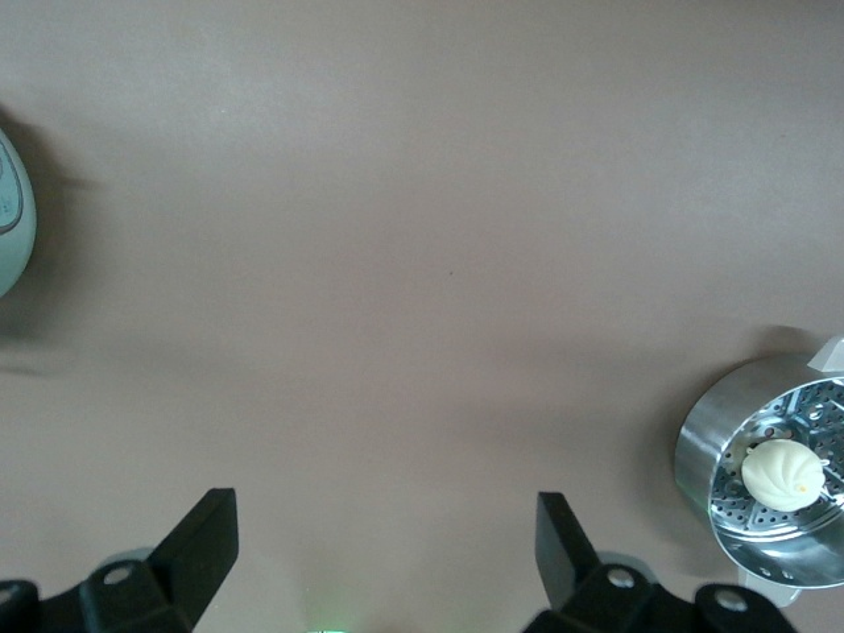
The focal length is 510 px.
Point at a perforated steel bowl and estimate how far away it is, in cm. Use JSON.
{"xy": [781, 547], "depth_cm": 59.5}
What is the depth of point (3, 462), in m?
0.591
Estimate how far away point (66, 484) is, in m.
0.598
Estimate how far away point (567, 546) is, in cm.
11.7
